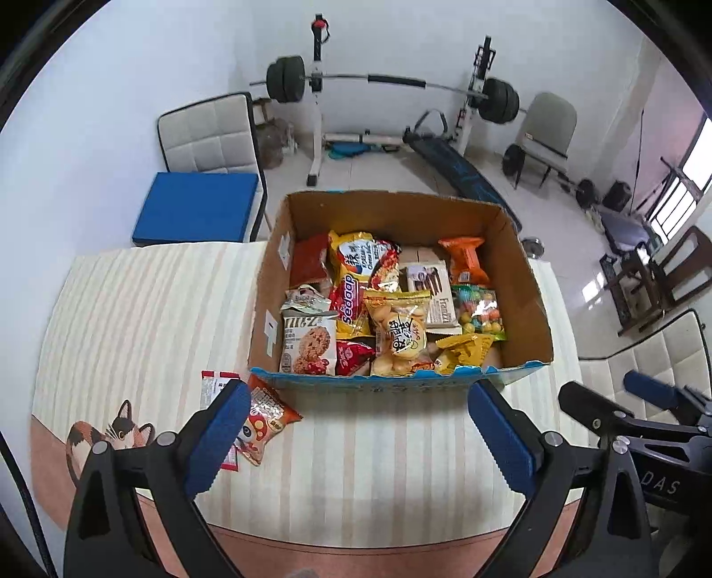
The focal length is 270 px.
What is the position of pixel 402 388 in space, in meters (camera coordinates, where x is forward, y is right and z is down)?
(0.317, 0.055, 0.105)

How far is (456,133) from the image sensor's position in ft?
5.136

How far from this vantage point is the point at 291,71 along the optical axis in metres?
1.035

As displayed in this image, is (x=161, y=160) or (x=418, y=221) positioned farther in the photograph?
(x=161, y=160)

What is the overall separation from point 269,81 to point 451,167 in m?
1.156

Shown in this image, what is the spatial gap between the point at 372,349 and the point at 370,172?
162.8 cm

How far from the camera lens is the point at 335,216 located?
0.392 meters

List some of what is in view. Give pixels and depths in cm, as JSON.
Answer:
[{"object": "brown cardboard box", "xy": [525, 285], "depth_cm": 31.3}]

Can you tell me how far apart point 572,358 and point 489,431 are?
1.383 feet

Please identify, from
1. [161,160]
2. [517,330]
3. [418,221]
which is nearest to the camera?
[517,330]

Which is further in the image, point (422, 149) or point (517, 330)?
point (422, 149)

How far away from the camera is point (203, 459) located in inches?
2.60

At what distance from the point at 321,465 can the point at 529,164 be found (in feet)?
8.254

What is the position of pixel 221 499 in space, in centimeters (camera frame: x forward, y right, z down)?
(25.2, -17.5, 25.5)

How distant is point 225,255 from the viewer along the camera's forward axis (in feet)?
1.440

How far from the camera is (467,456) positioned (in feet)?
0.963

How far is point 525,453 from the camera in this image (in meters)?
0.061

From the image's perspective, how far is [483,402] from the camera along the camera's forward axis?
0.311 ft
